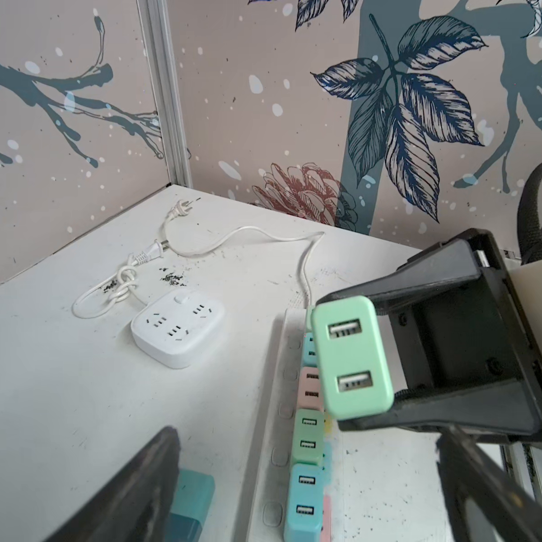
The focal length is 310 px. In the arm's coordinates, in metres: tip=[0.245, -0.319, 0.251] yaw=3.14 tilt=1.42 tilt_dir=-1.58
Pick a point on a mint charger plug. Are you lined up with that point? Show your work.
Mint charger plug: at (351, 356)
Going straight down, the gripper lands: below the picture
Offset right in the picture ≈ 0.017 m
Offset up in the picture ≈ 0.026 m
Picture right, in the arm's axes = (cos(yaw), sin(yaw)) = (cos(3.14), sin(3.14)) = (-1.000, 0.002)
Picture up, in the arm's axes = (-sin(yaw), cos(yaw)) = (-0.002, -1.000)
Move = offset right * picture right + offset up * picture up = 0.017 * (-1.000, 0.002) + 0.026 * (-0.002, -1.000) = (-0.017, -0.026) m
New position = tip + move = (0.245, -0.319) + (-0.017, -0.026) = (0.228, -0.345) m
Length of the move = sqrt((-0.017)^2 + (-0.026)^2) = 0.031 m
Lined up (within 0.02 m)? 0.031 >= 0.02, so no
